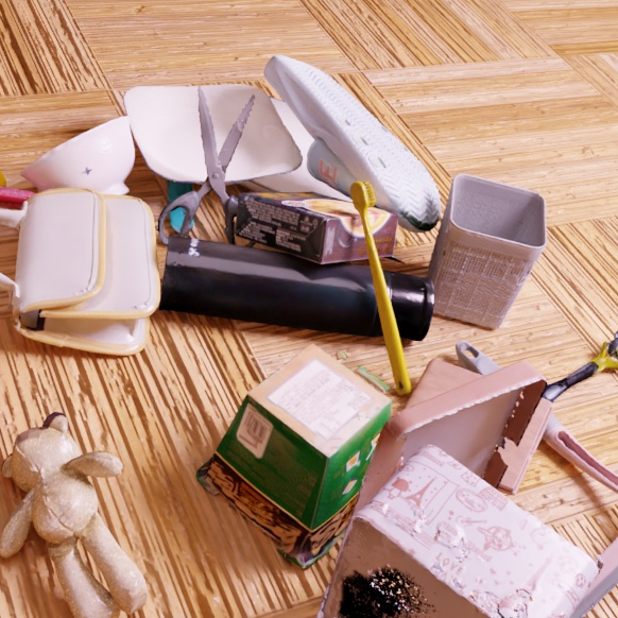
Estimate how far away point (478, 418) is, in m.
0.80
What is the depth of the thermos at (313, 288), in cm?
89.2
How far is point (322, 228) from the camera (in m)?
0.88
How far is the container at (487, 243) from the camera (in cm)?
93.0
